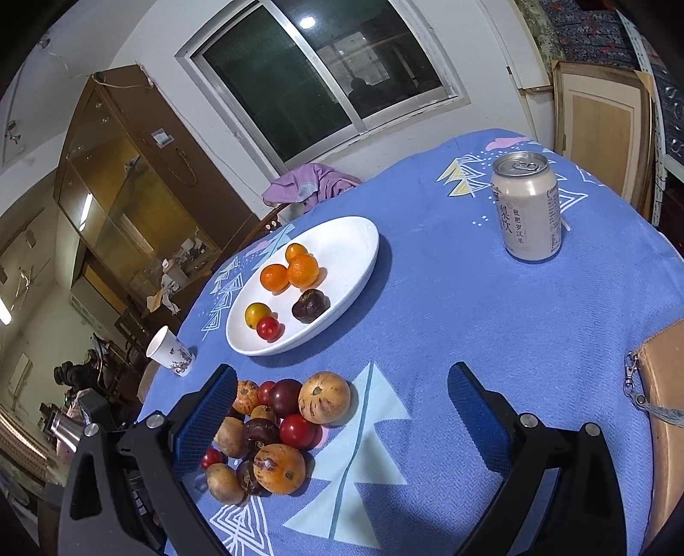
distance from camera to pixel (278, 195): 115.2 cm.
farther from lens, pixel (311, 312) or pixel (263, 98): Pixel (263, 98).
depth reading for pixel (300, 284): 35.0 cm.
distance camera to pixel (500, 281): 21.4 cm.
